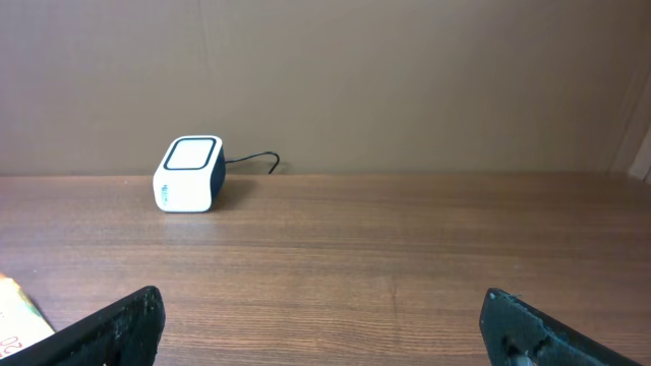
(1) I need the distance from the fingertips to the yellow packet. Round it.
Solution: The separation between the fingertips and the yellow packet measures 35 centimeters.
